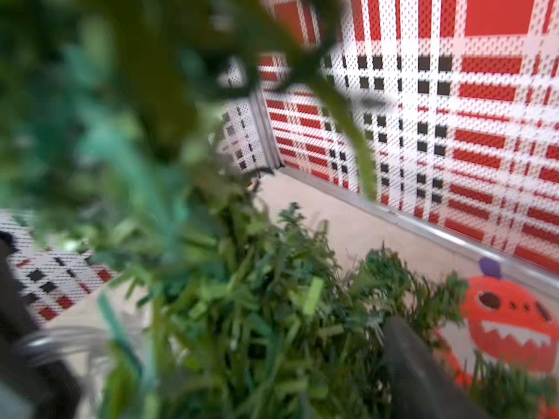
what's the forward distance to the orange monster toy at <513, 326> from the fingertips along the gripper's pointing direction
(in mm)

133 mm

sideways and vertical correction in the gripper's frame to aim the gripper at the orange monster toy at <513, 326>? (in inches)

right by 8.4 in; down by 6.2 in

